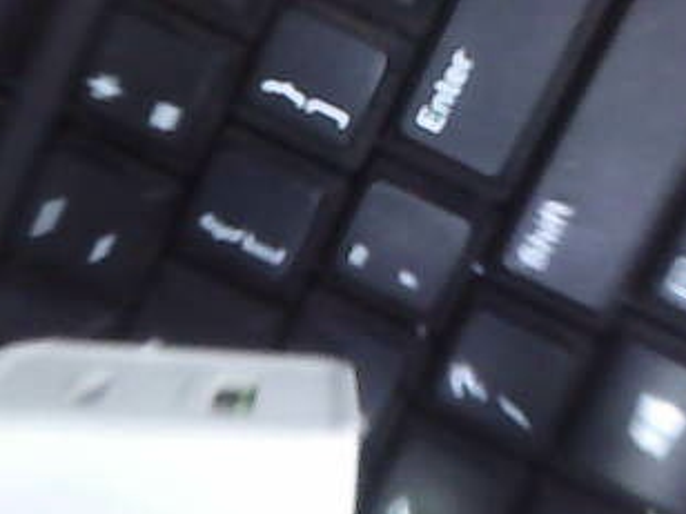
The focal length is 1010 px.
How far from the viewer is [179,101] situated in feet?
0.417

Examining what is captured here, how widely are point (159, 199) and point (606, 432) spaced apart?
0.216 ft

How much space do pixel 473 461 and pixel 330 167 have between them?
43 mm

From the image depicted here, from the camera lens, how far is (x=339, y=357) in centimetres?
13.2

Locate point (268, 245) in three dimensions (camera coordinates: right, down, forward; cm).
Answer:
(-1.0, -0.1, 13.0)

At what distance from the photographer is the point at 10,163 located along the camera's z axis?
129 mm

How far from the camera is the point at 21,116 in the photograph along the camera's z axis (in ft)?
0.422

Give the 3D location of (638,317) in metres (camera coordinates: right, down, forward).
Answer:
(0.038, 0.008, 0.133)

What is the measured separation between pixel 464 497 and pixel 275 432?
0.044 m

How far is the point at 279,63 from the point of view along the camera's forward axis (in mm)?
127

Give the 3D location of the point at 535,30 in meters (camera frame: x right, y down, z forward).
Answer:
(0.024, -0.028, 0.127)

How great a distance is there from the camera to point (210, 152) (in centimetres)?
12.9

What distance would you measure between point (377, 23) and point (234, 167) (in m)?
0.026

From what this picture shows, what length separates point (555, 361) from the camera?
0.133 m

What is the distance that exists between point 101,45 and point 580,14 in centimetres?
6.0

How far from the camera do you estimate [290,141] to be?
13.0 cm

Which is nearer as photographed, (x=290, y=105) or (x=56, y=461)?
(x=56, y=461)

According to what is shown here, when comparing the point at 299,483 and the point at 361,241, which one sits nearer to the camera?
the point at 299,483

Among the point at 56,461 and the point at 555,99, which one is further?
the point at 555,99

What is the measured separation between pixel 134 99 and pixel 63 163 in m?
0.012

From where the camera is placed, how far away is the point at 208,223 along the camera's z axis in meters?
0.129
